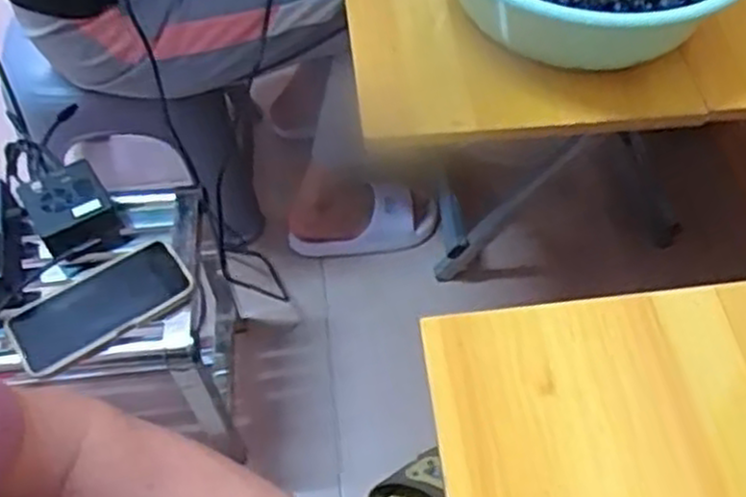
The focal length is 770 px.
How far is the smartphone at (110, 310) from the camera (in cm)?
74.7
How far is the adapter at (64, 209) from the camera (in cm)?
77.3
